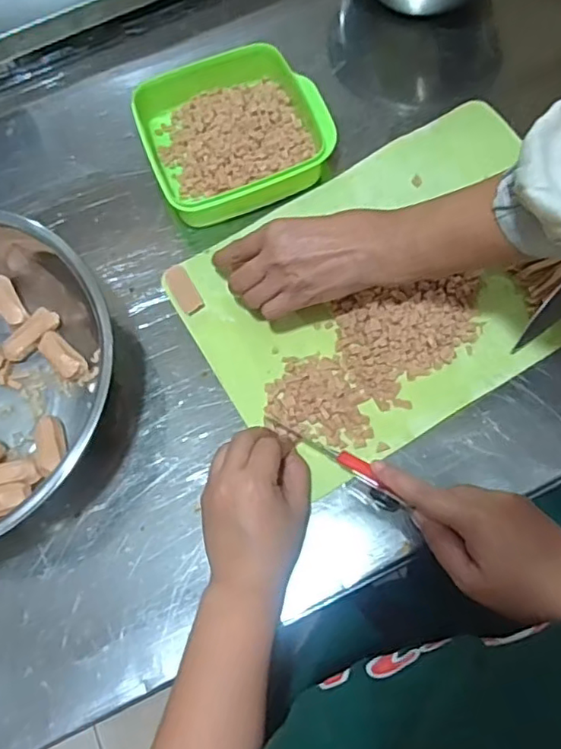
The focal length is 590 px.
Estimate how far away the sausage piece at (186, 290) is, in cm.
50.3
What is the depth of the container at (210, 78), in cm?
53.6
